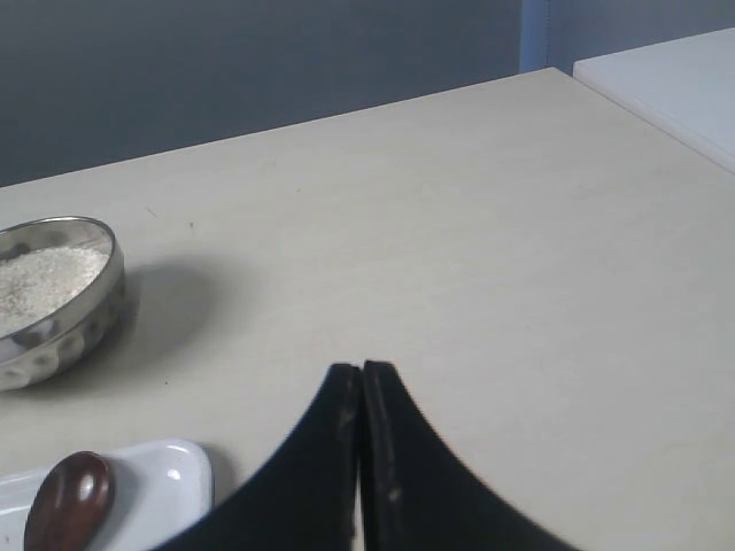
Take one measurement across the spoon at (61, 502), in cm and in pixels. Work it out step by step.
Real size ≈ 3.8 cm
Opposite edges: (37, 492), (104, 520)
Apparent size = √((104 − 37)² + (520 − 492)²) = 73 px
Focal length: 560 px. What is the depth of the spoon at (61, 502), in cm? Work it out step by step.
Depth = focal length × real size / apparent size = 560 × 3.8 / 73 = 29.2 cm
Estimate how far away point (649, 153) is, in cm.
49.7
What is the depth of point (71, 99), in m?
0.754
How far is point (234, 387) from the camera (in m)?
0.351
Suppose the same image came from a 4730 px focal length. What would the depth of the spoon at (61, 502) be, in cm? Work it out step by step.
Depth = focal length × real size / apparent size = 4730 × 3.8 / 73 = 246.2 cm
